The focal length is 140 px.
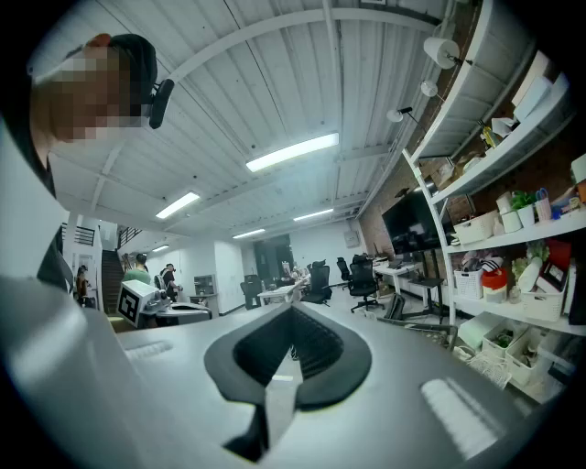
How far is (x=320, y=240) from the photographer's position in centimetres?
490.6

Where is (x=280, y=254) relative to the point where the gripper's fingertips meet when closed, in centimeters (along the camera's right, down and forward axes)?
(-46.1, 67.0, 484.8)

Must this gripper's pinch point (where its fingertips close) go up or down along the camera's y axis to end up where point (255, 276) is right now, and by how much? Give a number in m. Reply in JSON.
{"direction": "down", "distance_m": 0.828}

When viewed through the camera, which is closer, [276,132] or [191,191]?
[276,132]

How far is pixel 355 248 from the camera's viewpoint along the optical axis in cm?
466.0

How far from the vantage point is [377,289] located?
227.7cm

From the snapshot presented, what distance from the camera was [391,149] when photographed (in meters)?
1.826

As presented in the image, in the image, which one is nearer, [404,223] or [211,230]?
[404,223]

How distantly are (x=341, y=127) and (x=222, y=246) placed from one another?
4.519 meters

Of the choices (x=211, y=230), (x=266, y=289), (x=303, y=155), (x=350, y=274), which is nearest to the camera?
(x=303, y=155)

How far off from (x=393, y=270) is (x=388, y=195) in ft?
5.457

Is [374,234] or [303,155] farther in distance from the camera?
[374,234]

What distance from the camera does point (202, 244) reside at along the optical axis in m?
4.078

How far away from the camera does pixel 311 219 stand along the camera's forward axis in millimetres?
4727

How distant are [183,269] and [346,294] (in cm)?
550.3

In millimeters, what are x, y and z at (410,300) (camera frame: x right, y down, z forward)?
(2263, 1286, 2024)

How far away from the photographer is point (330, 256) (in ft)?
15.595

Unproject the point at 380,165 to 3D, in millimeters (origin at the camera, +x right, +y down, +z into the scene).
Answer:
(1930, -1534, 2568)

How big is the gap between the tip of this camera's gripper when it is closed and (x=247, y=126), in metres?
2.027

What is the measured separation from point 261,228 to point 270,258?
3.853 feet

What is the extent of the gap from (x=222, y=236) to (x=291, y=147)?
3.931 metres

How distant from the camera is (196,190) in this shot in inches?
91.11

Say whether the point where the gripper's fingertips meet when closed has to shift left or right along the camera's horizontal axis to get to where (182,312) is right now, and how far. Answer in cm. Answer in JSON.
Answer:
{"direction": "left", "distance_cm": 19.9}

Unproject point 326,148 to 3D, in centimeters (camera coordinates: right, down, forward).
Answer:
(55.4, -144.1, 206.5)

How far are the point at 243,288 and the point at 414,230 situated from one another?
10.458 ft

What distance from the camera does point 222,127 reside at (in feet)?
4.383

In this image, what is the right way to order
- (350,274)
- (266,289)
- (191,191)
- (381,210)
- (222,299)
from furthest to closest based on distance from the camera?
(350,274), (222,299), (381,210), (266,289), (191,191)
